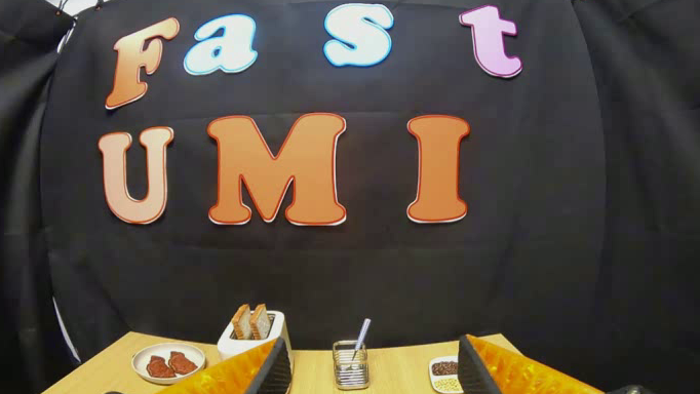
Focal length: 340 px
Figure out the depth difference between the spot at pixel (235,280) and the closer cup @ (351,365)
I need it in cm. Around 17.4 centimetres, I think.
What is the true 3D distance from the spot at pixel (587,196) to the cup @ (351,365) in cm? Looks like 77.2 centimetres.
Along the viewing direction, how far away is the spot at pixel (342,7) in cm? The depth is 78.1 centimetres.
Work out how far the spot at pixel (571,129) is from the camera's viewpoint. I need it in cm. It's roughly 75.1 centimetres from the lens.
Depth estimate for the spot at pixel (395,88), please. I need it in cm. Estimated at 77.3 centimetres.
